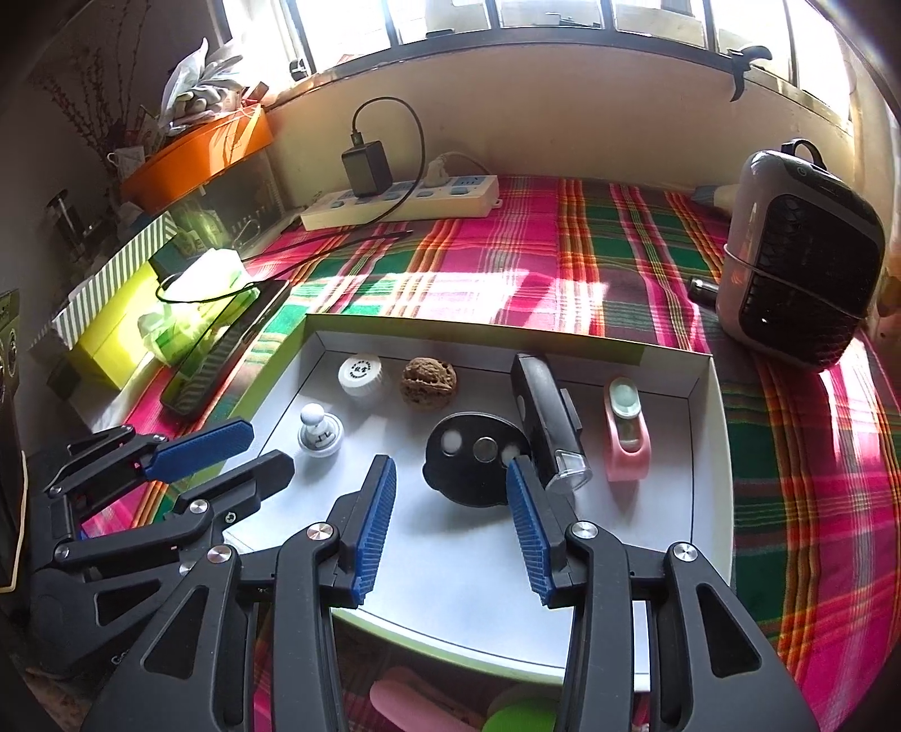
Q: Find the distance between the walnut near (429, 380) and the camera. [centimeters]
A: about 17.1 cm
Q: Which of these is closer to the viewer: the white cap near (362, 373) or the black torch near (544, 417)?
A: the black torch
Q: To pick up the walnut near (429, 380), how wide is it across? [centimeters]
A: about 3.0 cm
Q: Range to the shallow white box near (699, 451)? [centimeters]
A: about 13.4 cm
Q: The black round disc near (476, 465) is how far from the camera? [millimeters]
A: about 145 mm
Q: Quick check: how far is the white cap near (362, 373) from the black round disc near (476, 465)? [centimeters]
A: about 8.6 cm
